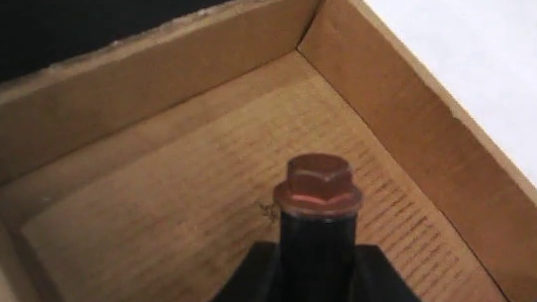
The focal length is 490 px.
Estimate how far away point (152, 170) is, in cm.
17.4
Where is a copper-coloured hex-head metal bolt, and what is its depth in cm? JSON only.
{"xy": [317, 189], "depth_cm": 10.4}
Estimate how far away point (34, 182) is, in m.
0.159
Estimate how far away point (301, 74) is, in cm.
21.6
